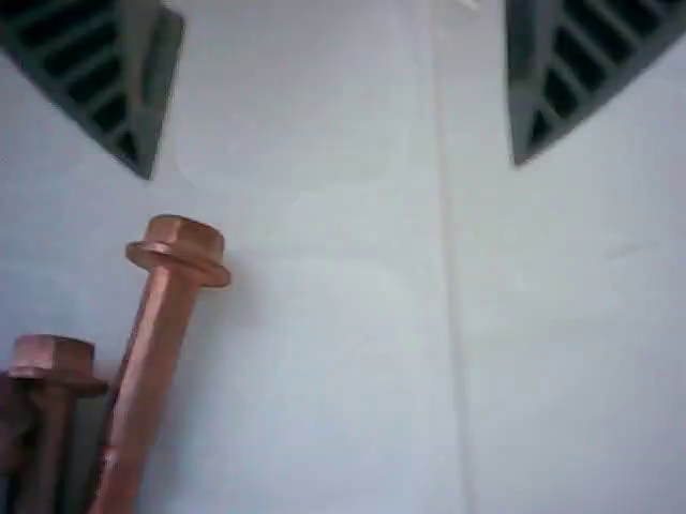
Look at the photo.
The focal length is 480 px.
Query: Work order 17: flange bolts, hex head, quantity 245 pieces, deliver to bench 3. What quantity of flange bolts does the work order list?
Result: 245 pieces
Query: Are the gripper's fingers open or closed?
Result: Open
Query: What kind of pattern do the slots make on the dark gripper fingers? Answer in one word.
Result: Stripes
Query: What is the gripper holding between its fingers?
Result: Nothing
Query: Tell me if the surface at x=570, y=389 is nearer to the camera than 40 cm.
Result: yep
